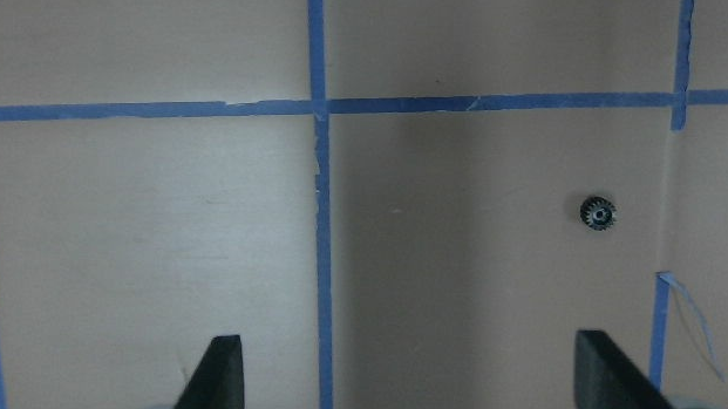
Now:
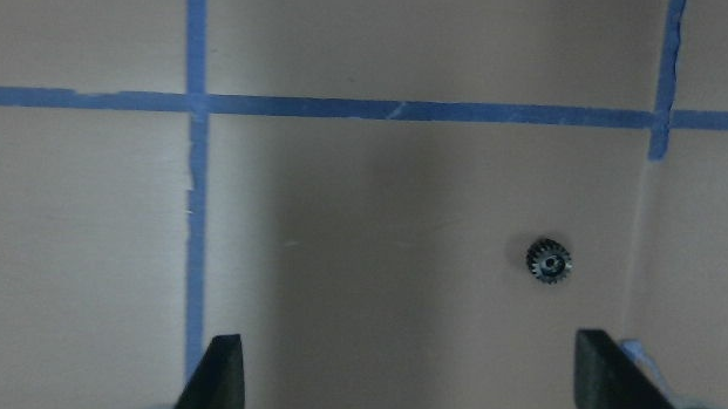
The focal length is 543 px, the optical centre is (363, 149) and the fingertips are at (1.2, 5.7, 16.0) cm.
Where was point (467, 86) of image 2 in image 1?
[527, 81]
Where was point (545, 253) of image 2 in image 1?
[595, 207]
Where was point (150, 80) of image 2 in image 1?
[283, 90]
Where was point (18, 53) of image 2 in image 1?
[181, 75]
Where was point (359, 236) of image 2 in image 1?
[448, 203]
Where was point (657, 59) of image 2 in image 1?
[673, 51]
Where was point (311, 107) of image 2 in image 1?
[408, 104]
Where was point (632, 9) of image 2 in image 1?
[652, 14]
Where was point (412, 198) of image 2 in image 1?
[489, 171]
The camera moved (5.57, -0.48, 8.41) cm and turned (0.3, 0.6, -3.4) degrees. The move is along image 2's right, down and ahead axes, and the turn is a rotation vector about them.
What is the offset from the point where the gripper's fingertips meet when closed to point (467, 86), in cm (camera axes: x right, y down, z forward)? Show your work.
Same point in image 1: (527, 81)
Lens distortion: small
Without the rotation = (527, 81) rotated by (-0.3, -0.6, 3.4) degrees = (524, 94)
Shift in x = 524 - 467 = 57 px
Pixels from centre = 524 - 363 = 161 px
Depth = (focal length * move right - pixels from centre * move ahead) / shift = (543 * 5.57 - 161 * 8.41) / 57 = (3024.51 - 1354.01) / 57 = 1670.5 / 57 = 29.3 cm
Right of the camera = (x - centre x) * depth / focal length = (467 - 363) * 29.3 / 543 = 5.6 cm
Down from the camera = (y - centre y) * depth / focal length = (86 - 149) * 29.3 / 543 = -3.4 cm
Offset = (right, down, depth) - fingertips = (5.6, -3.4, 29.3) - (1.2, 5.7, 16.0) = (4.4, -9.1, 13.3) cm
Between the fingers? no
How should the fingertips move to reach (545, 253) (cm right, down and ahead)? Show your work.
Same point in image 1: (595, 207)
Lens distortion: small
Without the rotation = (595, 207) rotated by (-0.3, -0.6, 3.4) degrees = (585, 223)
Shift in x = 585 - 545 = 40 px
Pixels from centre = 585 - 363 = 222 px
Depth = (focal length * move right - pixels from centre * move ahead) / shift = (543 * 5.57 - 222 * 8.41) / 40 = (3024.51 - 1867.02) / 40 = 1157.49 / 40 = 28.9 cm
Right of the camera = (x - centre x) * depth / focal length = (545 - 363) * 28.9 / 543 = 9.7 cm
Down from the camera = (y - centre y) * depth / focal length = (253 - 149) * 28.9 / 543 = 5.5 cm
Offset = (right, down, depth) - fingertips = (9.7, 5.5, 28.9) - (1.2, 5.7, 16.0) = (8.5, -0.2, 12.9) cm
Between the fingers? no
